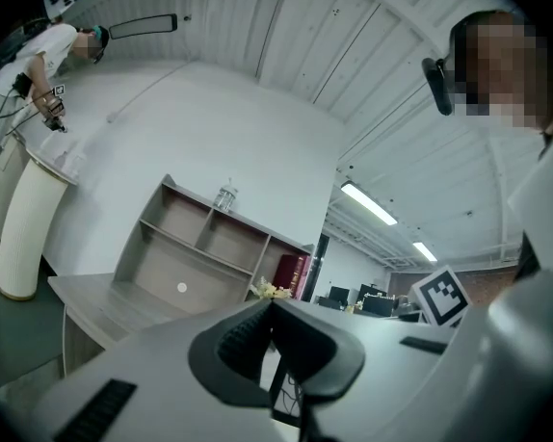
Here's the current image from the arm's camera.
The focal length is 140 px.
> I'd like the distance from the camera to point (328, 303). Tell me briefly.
Along the camera's viewing axis, point (328, 303) is 2.95 m out.
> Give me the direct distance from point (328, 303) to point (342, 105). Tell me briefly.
The 3D distance between point (328, 303) and point (342, 105) comes to 3.58 m.
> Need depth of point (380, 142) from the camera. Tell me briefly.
Seen from the camera, point (380, 142) lies at a depth of 1.48 m.
